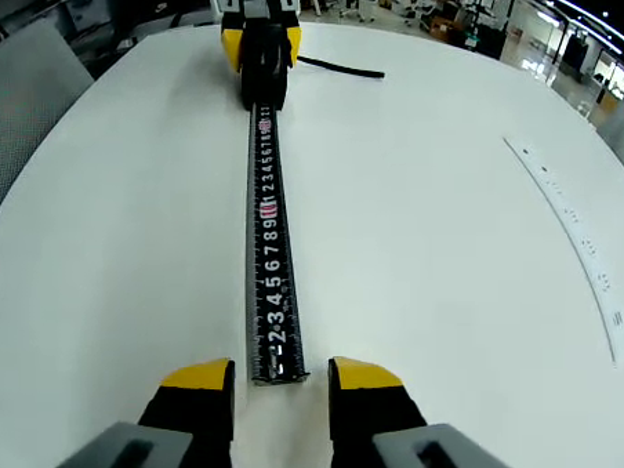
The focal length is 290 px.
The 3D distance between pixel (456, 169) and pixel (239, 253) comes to 21.0 centimeters.
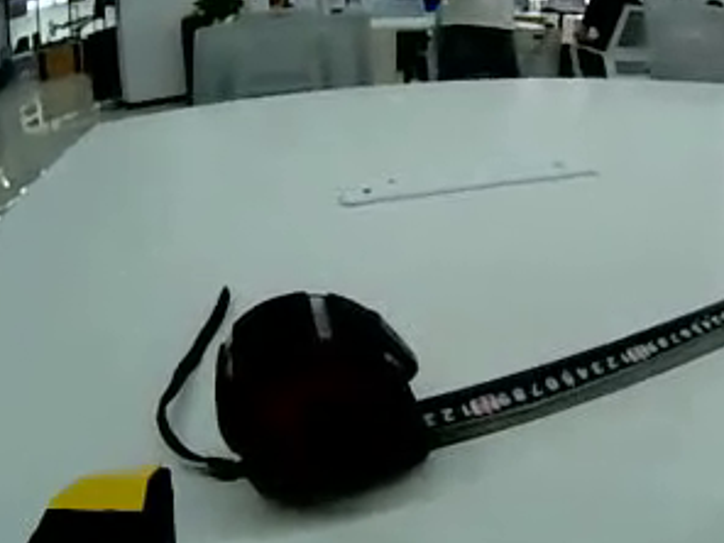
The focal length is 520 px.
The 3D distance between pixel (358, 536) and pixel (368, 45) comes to 123.2 centimeters.
